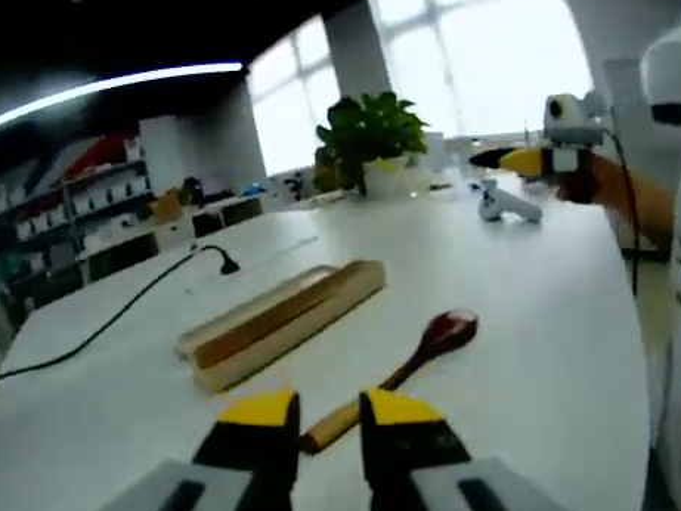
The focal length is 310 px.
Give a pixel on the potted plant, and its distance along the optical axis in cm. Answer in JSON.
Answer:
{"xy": [371, 142], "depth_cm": 99.5}

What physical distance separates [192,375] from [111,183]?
16.104 feet

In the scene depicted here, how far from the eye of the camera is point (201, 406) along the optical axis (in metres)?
0.206

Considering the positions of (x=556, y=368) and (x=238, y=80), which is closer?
(x=556, y=368)

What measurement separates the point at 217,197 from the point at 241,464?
3507 mm

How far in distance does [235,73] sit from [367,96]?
4.115 m

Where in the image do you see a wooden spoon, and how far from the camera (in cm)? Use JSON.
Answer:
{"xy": [405, 368], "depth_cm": 20.6}

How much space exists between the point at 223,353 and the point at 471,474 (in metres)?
0.248

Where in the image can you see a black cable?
(105,324)

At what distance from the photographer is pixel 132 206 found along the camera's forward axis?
12.860 feet

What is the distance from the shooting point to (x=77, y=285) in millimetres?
3199

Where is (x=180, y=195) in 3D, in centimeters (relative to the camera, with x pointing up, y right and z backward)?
(59.2, -156.5, -271.4)

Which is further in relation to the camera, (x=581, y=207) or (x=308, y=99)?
(x=308, y=99)

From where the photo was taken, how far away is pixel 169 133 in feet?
14.114

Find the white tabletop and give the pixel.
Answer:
(73, 423)

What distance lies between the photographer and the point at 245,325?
285 mm

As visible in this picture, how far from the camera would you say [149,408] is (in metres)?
0.205

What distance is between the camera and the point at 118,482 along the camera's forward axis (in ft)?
0.409

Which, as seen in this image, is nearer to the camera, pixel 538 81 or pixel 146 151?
pixel 538 81

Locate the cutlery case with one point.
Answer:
(279,324)

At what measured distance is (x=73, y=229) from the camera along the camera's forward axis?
3.227 metres

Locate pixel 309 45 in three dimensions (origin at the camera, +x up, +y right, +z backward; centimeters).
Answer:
(242.0, -33.7, -294.4)
